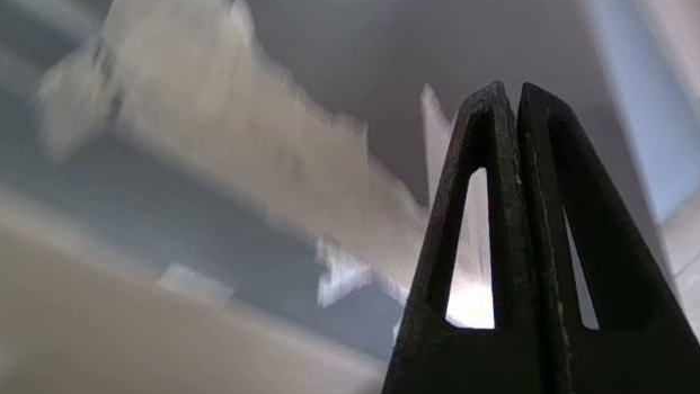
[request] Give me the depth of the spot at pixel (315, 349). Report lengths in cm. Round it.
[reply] Roughly 119 cm.
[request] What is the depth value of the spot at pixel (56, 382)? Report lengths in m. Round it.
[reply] It's roughly 1.03 m from the lens.
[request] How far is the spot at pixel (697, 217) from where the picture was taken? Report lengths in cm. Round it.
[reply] Roughly 119 cm from the viewpoint.
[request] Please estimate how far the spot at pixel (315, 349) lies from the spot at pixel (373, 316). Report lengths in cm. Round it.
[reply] My estimate is 24 cm.
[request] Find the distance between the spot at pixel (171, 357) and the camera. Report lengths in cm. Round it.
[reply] The depth is 108 cm.
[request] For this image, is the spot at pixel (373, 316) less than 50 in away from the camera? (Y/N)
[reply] Y
